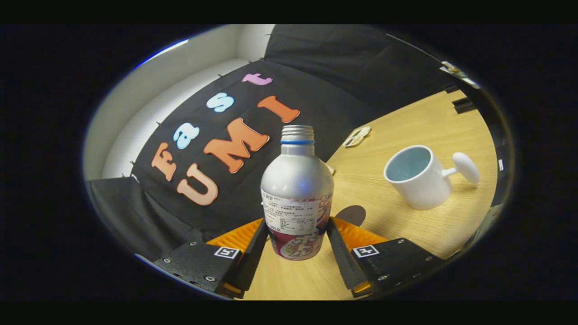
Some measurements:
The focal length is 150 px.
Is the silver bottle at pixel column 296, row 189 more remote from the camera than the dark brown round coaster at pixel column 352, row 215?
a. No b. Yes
a. No
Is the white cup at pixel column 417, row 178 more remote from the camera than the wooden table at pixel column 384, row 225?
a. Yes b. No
b. No
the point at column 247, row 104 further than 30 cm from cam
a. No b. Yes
b. Yes
